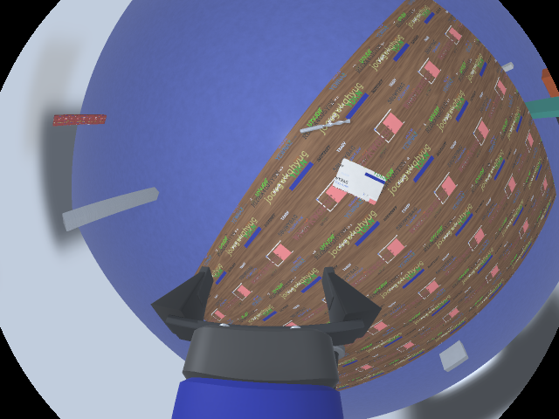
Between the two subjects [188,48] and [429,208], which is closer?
[429,208]

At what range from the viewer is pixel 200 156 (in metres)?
1.326

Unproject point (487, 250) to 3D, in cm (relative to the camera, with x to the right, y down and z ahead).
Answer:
(50.1, 9.8, 24.4)

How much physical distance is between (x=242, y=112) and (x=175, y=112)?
661mm

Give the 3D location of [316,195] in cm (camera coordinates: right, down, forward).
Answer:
(6.7, -2.6, 33.4)

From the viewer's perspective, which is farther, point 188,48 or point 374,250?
point 188,48

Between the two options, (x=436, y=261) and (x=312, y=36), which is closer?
(x=436, y=261)

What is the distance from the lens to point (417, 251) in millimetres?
304

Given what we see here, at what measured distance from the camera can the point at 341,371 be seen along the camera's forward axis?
45.3 centimetres

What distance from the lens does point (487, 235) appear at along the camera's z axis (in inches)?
9.40

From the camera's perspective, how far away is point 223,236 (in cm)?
41.3

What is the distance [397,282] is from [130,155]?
2.392 metres

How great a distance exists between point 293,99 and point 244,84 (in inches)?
14.93

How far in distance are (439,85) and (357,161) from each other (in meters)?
0.244

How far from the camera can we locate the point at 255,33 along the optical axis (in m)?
0.956

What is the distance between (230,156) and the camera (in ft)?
4.137

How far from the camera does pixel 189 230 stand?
1.545 metres
